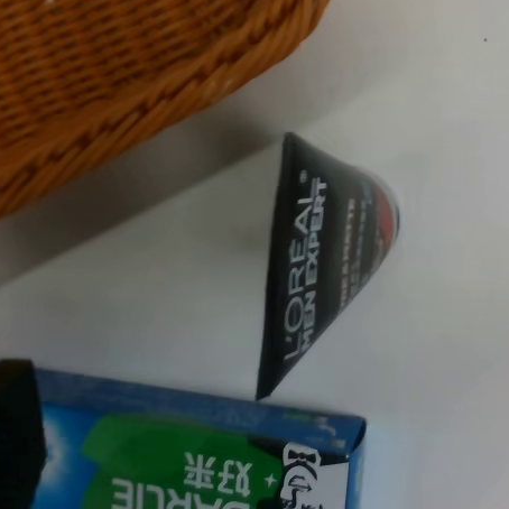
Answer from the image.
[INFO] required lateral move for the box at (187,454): left
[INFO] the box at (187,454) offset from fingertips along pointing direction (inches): 5.7
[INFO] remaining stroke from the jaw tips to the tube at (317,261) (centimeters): 9.3
